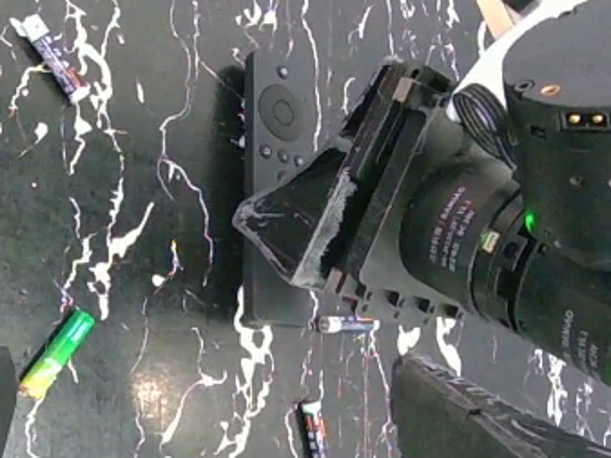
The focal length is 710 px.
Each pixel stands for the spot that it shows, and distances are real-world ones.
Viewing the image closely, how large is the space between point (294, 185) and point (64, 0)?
0.464 ft

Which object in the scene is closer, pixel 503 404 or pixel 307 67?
pixel 503 404

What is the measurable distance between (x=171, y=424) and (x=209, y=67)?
0.626 feet

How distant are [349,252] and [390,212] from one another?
24 millimetres

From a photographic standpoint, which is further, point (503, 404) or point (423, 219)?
point (423, 219)

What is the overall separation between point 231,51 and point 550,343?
0.244 metres

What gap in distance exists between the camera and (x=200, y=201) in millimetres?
369

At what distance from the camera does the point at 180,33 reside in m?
0.378

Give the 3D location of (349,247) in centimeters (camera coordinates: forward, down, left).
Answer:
(29.7, 0.8, -1.7)

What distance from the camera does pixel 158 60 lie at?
36.5cm

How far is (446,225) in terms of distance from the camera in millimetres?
267

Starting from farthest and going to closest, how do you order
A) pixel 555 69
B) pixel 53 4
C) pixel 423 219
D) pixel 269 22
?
pixel 269 22 > pixel 53 4 > pixel 423 219 > pixel 555 69

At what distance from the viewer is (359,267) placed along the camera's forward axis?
281 millimetres

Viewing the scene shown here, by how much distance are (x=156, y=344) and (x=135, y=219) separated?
0.204 ft

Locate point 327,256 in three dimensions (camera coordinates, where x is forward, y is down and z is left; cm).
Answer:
(29.8, 1.2, -0.8)

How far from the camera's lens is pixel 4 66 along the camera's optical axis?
0.306m

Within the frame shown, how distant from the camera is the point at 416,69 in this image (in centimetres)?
28.1

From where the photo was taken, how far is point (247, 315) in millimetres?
371

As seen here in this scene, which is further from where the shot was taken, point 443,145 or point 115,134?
point 115,134

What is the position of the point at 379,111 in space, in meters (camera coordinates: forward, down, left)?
(0.282, -0.045, -0.028)

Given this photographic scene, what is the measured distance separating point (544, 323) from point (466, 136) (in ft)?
0.276

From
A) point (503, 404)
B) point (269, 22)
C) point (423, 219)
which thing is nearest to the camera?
point (503, 404)

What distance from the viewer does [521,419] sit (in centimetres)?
10.7
